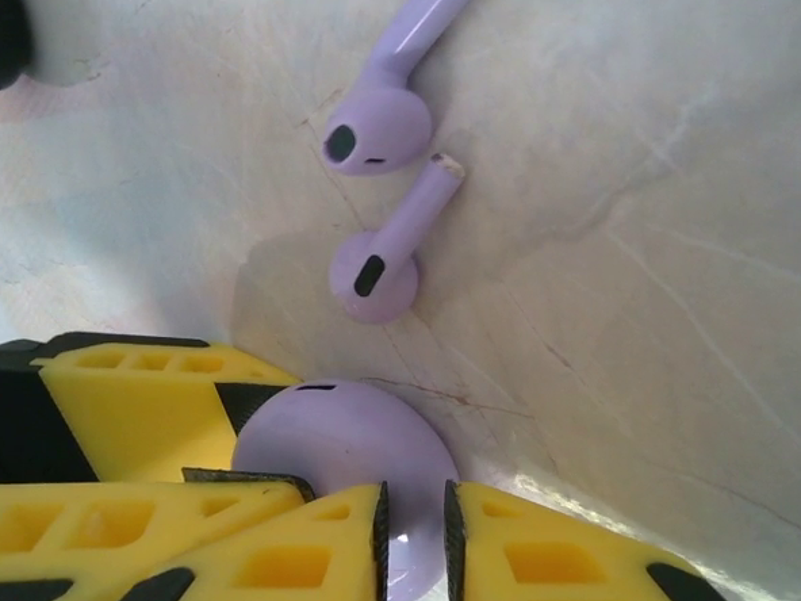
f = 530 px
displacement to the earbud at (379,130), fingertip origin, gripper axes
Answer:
5 mm left, 63 mm up and 5 mm forward, relative to the hand.
